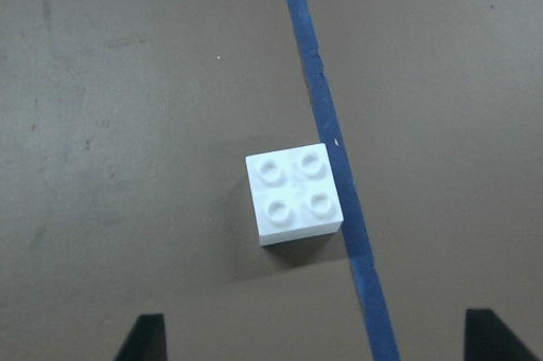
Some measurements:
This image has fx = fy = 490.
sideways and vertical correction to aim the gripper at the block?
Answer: 4 mm left / 34 mm up.
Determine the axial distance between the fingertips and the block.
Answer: 27 mm.
